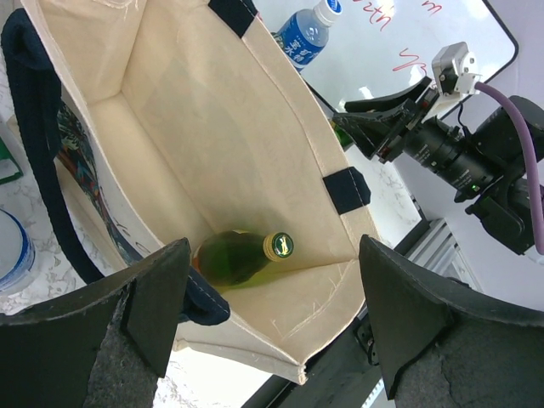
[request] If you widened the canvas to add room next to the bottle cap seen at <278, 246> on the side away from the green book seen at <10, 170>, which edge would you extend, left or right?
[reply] right
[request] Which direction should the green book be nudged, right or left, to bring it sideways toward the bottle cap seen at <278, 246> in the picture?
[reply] right
